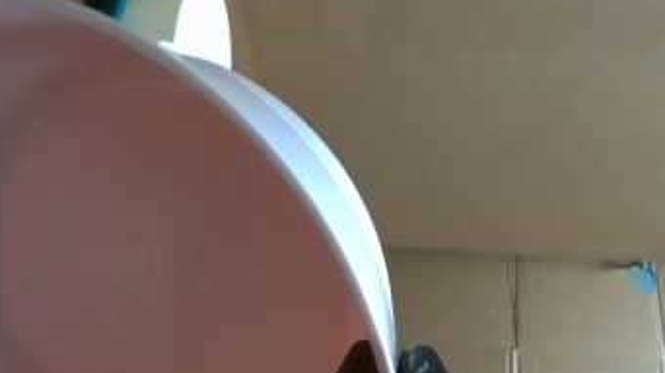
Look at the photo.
1. Find how much deeper point (613, 259) is than point (214, 288) in this image. No need to be exact. Tell me briefly.
About 110cm.
2. Please report the distance between the lens and point (372, 362). No need to be exact. Tell me briefly.
The depth is 8cm.
3. At what distance from the camera does point (648, 20) appear? No need to be exact. Tell me briefly.
Its depth is about 63cm.
4. Say the depth of point (467, 10). No need to be exact. Tell me briefly.
65cm from the camera.
5. What's the depth to point (209, 199)? No need to be exact. Tell me briefly.
It's roughly 12cm from the lens.
6. Please tell me the depth of point (492, 193) as seen from the camera. No need to be exact. Tell me briefly.
Approximately 103cm.
7. Distance from point (372, 362) to point (648, 20)? No need to be exact. Tell me briefly.
Straight line: 66cm.
